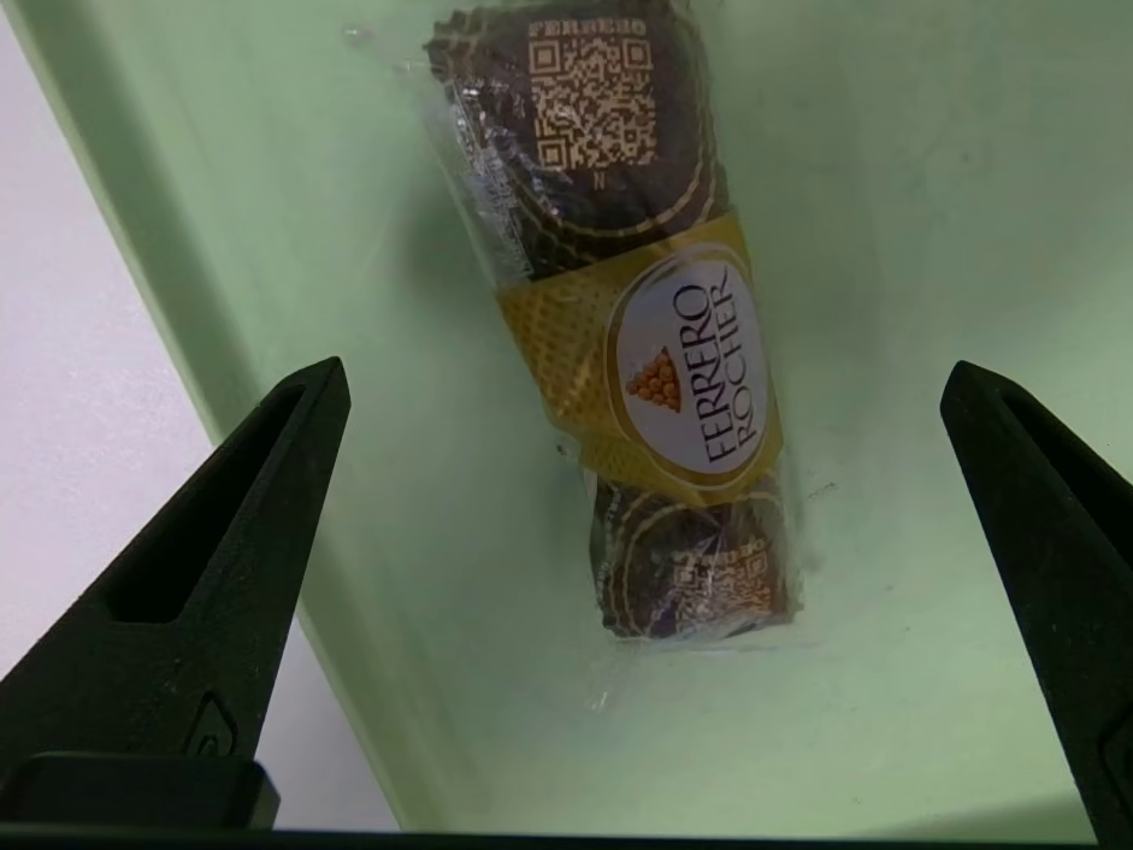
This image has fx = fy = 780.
Width of the gold label seen at (635, 328) please. Measure in m. Answer: 0.037 m
Taking depth into account, what's the distance between the gold label seen at (635, 328) and the green tray seen at (1031, 159), in m? Answer: 0.086 m
Hey, which is nearer the camera, the gold label seen at (635, 328) or the green tray seen at (1031, 159)? Answer: The gold label
